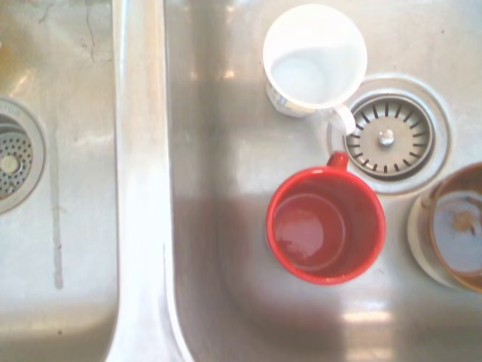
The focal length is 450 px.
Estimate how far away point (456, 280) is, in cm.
38.2
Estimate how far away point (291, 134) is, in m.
0.457
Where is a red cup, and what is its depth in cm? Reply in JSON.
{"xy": [325, 216], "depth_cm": 44.8}
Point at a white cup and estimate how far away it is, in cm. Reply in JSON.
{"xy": [313, 49], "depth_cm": 42.9}
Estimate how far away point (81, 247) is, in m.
0.447
